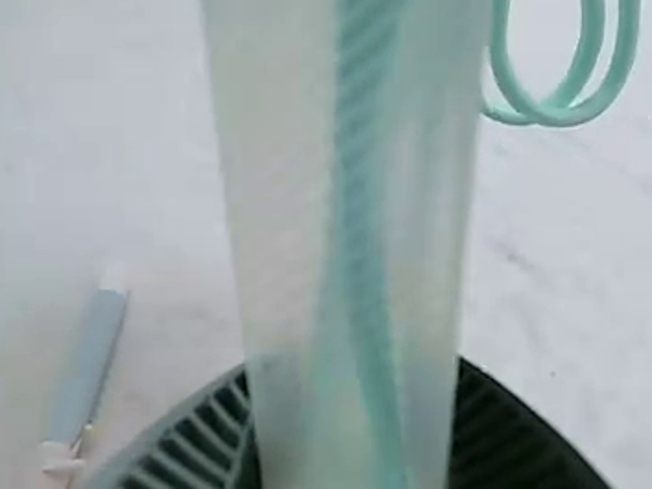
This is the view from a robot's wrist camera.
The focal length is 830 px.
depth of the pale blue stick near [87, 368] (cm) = 30.1
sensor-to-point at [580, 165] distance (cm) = 32.7
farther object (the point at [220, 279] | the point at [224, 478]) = point at [220, 279]
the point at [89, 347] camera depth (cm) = 30.6
